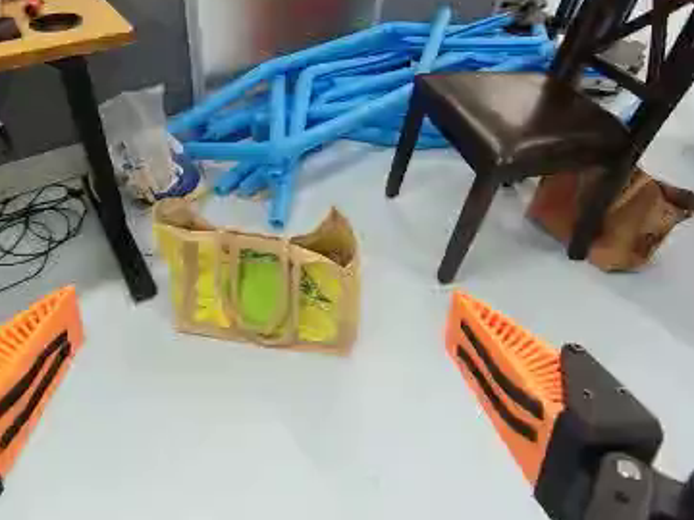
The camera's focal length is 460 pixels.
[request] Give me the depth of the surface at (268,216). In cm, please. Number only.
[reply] 147.2
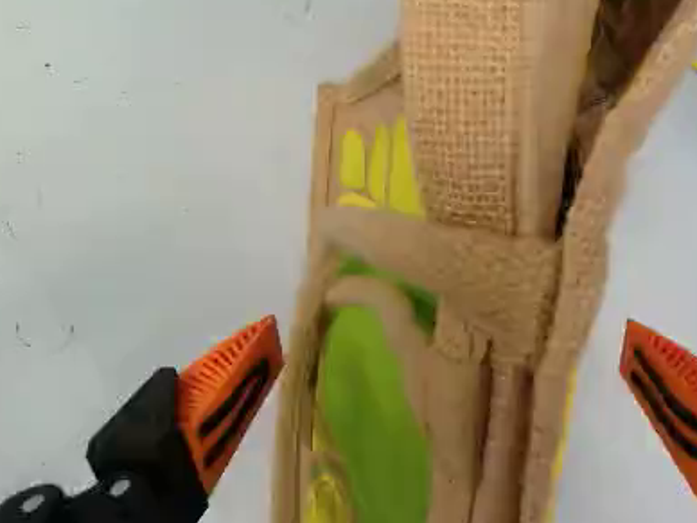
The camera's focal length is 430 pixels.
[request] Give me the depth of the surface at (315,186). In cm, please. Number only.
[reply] 35.9
